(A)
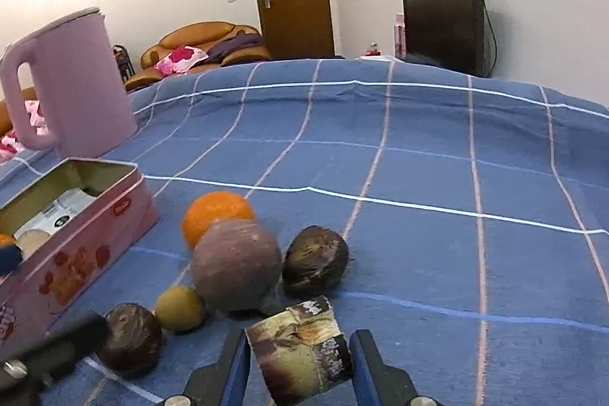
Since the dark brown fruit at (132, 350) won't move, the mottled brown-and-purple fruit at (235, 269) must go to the left in the image to meet it.
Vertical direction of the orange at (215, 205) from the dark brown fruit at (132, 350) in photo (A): up
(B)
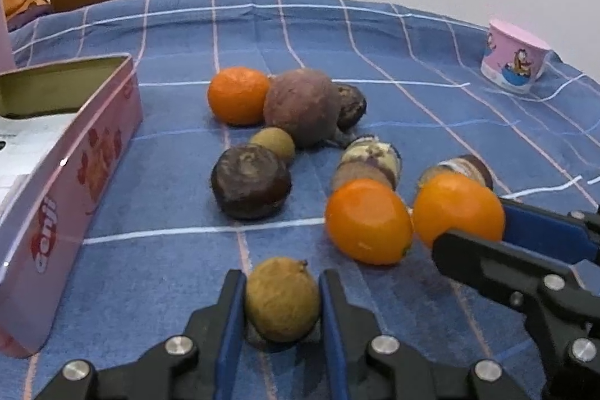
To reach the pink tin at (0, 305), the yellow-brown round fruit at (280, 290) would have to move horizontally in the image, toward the left.
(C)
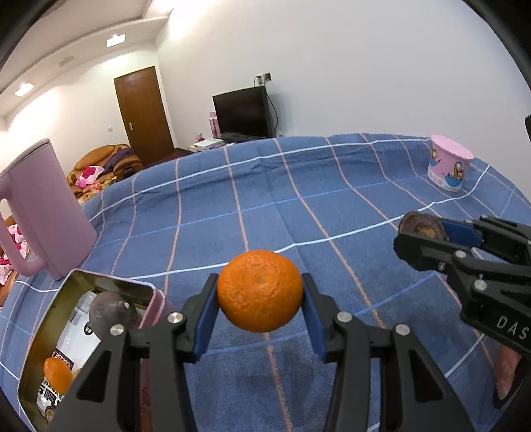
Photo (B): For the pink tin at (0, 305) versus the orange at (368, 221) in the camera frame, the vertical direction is down.
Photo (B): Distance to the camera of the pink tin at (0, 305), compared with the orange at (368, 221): closer.
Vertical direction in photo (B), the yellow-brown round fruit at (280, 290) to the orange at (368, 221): up.
